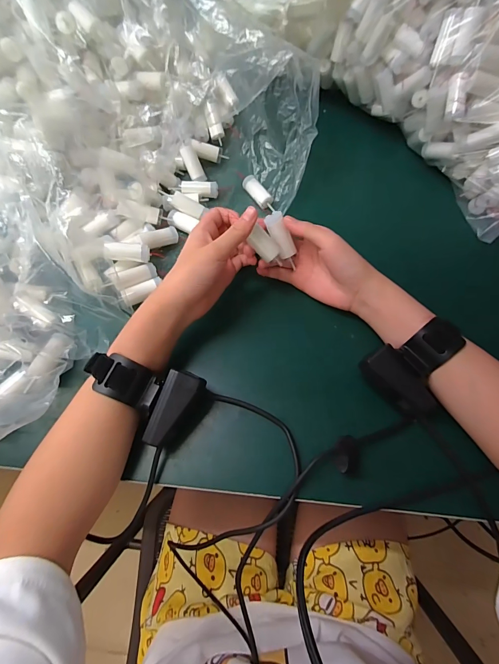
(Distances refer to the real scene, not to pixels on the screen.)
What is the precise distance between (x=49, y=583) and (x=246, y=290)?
1.011ft

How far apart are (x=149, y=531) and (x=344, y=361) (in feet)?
1.600

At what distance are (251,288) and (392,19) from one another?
0.363m

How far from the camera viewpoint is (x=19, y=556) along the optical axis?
0.223m

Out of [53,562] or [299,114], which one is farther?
[299,114]

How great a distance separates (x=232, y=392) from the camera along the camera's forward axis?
0.334 metres

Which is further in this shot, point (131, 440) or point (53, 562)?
point (131, 440)

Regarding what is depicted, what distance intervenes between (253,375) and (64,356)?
0.623 ft

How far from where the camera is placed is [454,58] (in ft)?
1.205

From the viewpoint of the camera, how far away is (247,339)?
1.210 ft

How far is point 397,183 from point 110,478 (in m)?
0.524

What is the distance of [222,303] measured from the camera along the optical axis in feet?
1.243

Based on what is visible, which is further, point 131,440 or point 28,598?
point 131,440

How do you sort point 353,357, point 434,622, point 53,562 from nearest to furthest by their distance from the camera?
point 53,562 < point 353,357 < point 434,622

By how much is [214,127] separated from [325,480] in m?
0.476

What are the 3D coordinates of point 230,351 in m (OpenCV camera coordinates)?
(-0.021, 0.022, 0.361)

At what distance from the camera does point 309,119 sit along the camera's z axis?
0.395 meters

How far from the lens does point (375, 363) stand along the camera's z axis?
0.300 meters

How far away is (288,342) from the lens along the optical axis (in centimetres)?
36.3

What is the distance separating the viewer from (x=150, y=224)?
1.323ft

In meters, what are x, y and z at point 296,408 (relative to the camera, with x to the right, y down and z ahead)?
(0.047, 0.077, 0.325)

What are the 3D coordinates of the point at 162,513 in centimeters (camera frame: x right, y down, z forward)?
(-15.8, 32.9, 58.1)

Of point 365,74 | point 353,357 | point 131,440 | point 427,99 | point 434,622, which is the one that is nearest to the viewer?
point 131,440
